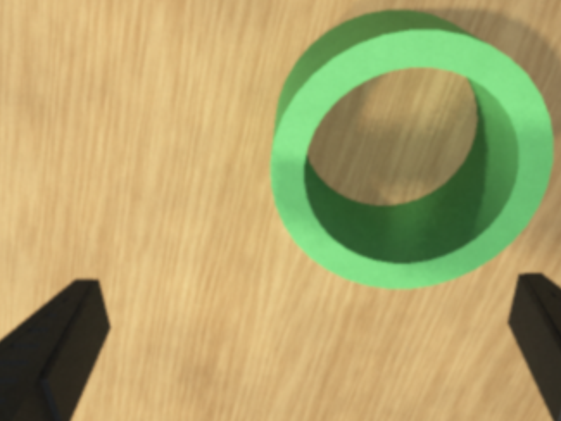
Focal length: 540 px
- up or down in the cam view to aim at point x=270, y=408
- Down.
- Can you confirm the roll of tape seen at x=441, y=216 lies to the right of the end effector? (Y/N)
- Y.
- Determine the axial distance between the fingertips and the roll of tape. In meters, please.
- ~0.102 meters.
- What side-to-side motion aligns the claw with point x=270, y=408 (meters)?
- Left: 0.020 meters.
